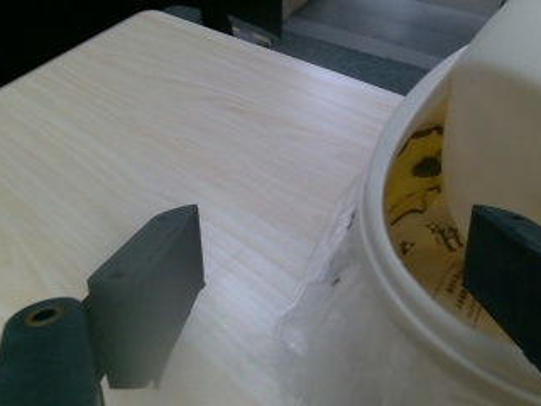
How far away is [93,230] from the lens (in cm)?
31.4

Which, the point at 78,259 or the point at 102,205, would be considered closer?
the point at 78,259

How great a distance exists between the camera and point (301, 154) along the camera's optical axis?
33.9cm

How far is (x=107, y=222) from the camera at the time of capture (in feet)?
1.04

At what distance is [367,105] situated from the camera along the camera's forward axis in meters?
0.37

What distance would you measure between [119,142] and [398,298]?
0.33 meters

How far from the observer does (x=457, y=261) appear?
0.817 ft

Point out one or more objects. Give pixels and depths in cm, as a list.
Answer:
- table (114,170): 35.4 cm
- yellow printed liner (420,210): 22.4 cm

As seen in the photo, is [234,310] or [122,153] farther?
[122,153]

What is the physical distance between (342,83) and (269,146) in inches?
4.70

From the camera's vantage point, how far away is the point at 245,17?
1.41m

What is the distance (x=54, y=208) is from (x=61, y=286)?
81 millimetres

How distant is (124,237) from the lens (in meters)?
0.31

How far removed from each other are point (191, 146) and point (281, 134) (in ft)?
0.28

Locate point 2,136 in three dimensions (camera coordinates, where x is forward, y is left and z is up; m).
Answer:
(0.404, 0.277, 0.070)

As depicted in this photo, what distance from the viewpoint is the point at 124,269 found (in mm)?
71

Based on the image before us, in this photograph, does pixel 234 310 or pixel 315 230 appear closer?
pixel 234 310

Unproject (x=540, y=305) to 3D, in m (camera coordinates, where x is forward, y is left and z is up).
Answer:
(0.070, -0.055, -0.021)
